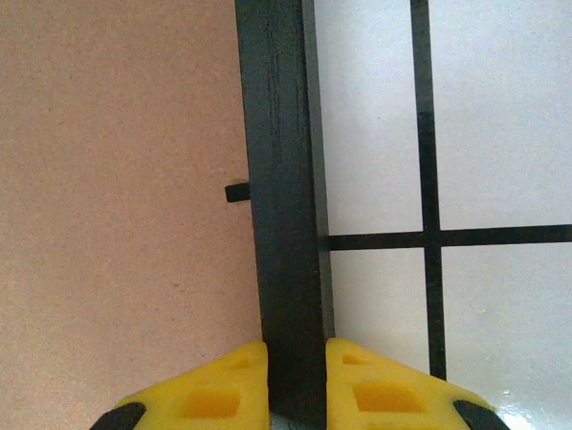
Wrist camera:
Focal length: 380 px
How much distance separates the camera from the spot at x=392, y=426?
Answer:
0.056 m
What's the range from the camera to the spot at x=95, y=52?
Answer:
0.110 m
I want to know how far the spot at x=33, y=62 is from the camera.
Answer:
0.117 m
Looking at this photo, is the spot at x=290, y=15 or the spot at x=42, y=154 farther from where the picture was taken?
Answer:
the spot at x=42, y=154
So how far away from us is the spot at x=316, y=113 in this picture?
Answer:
0.086 m
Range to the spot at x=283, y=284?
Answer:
0.085 m
